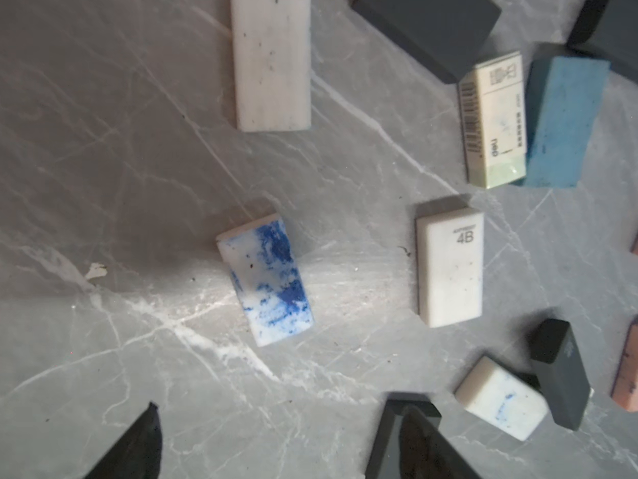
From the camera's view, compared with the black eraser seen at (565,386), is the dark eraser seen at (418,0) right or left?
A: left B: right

A

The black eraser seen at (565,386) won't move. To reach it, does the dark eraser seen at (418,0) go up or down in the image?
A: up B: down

B

